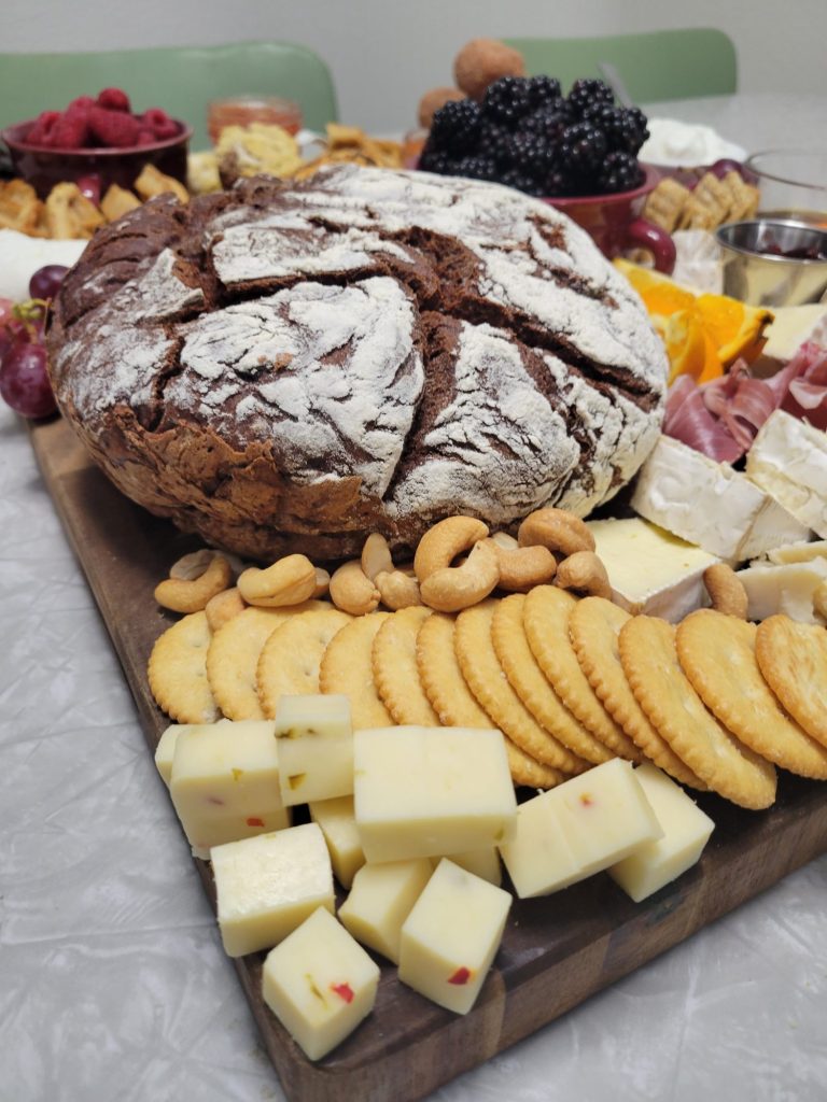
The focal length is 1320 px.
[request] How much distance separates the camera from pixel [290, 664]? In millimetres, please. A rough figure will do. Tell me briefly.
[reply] Pixel [290, 664] is at a depth of 323mm.
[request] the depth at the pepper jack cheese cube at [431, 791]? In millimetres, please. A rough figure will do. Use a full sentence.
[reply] Looking through the camera, the pepper jack cheese cube at [431, 791] is about 277mm away.
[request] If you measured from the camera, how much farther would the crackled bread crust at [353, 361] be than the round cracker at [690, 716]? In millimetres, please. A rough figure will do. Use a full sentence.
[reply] Subtracting the depth of the round cracker at [690, 716] from that of the crackled bread crust at [353, 361] gives 45mm.
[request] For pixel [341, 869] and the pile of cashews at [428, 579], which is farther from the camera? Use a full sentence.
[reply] Depth comparison of pixel [341, 869] and the pile of cashews at [428, 579]: the farther is the pile of cashews at [428, 579].
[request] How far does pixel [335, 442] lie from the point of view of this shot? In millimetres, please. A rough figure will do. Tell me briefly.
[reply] The range from the camera to pixel [335, 442] is 343mm.
